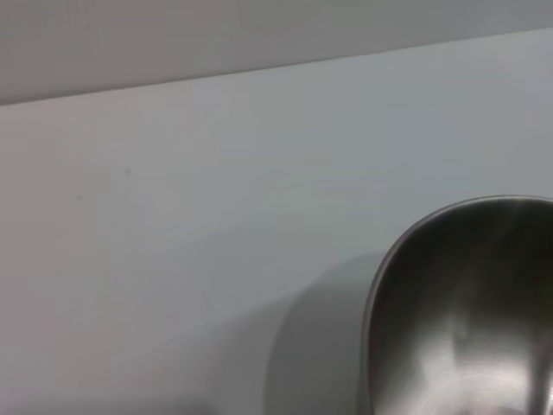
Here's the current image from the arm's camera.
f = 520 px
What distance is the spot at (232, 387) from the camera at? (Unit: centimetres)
The depth of the spot at (232, 387) is 26 cm.

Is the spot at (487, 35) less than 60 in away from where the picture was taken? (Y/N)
Y.

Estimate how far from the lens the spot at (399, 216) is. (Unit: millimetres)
Looking through the camera, the spot at (399, 216) is about 367 mm away.

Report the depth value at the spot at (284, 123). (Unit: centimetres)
From where the picture was taken, the spot at (284, 123) is about 42 cm away.

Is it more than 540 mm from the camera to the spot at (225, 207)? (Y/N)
N.

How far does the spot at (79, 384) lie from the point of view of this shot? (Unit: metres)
Along the camera's viewing axis, the spot at (79, 384) is 0.25 m out.

